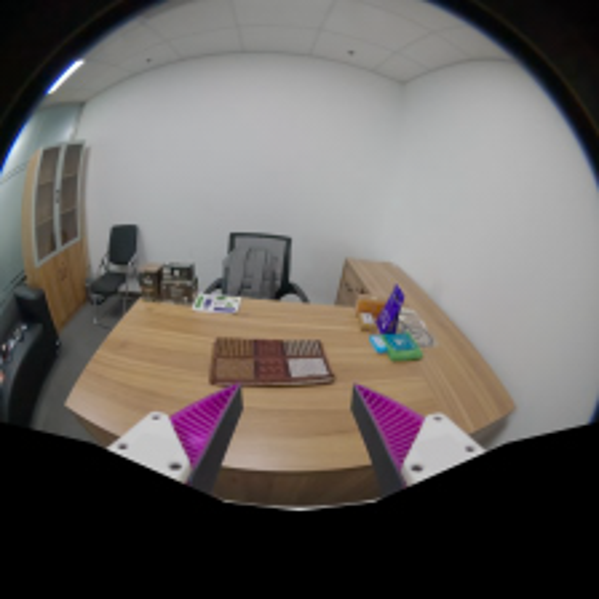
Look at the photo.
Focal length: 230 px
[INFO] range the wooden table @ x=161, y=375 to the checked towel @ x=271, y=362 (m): 0.33
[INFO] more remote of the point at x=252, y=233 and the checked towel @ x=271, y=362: point at x=252, y=233
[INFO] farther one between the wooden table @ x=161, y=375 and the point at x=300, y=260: point at x=300, y=260
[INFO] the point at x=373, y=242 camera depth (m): 2.06
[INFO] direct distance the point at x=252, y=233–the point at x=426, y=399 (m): 1.35
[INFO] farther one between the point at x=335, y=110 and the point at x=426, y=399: point at x=335, y=110
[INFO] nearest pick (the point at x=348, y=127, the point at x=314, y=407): point at x=314, y=407
